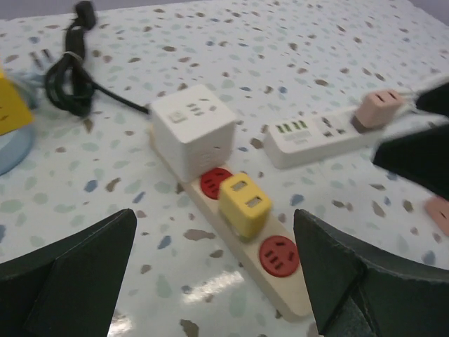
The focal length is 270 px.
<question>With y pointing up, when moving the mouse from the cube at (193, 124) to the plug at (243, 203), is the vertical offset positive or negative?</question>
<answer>negative</answer>
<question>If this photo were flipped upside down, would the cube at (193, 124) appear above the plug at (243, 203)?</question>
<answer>no</answer>
